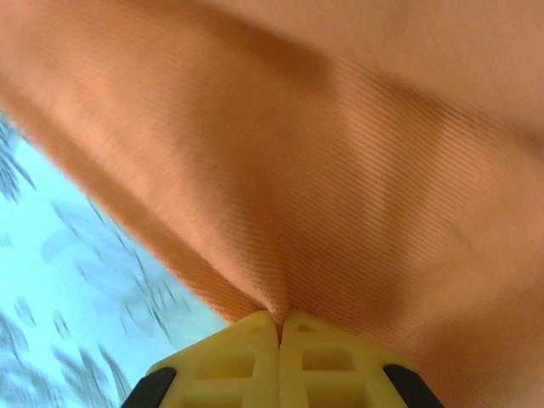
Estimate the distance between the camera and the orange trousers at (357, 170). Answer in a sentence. Seen from the camera, the orange trousers at (357, 170) lie at a depth of 0.085 metres.
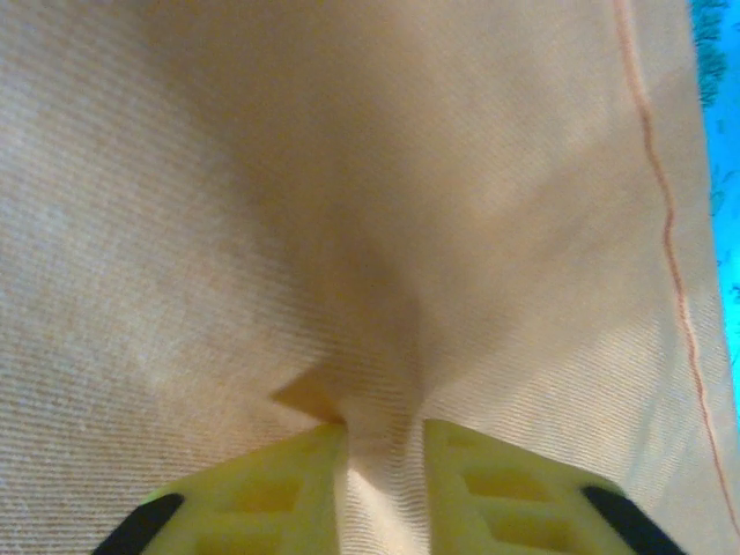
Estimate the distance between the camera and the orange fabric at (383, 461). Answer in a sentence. Seen from the camera, the orange fabric at (383, 461) lies at a depth of 0.100 metres.
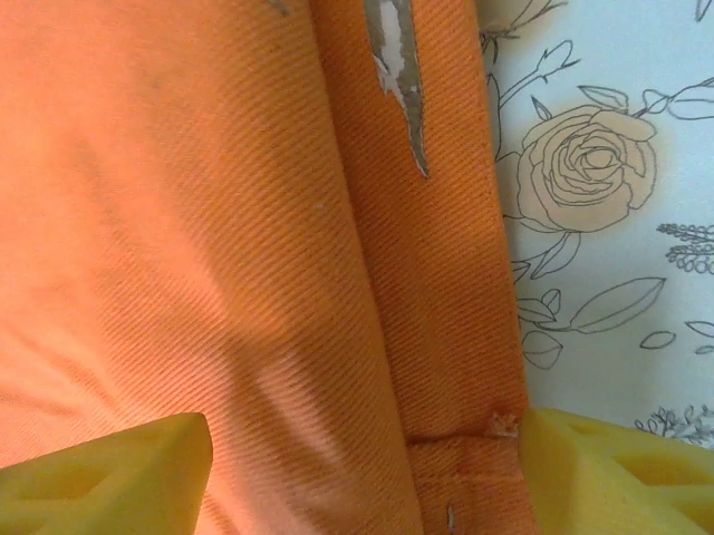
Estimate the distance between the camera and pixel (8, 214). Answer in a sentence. Seen from the camera, pixel (8, 214) lies at a depth of 0.122 metres.
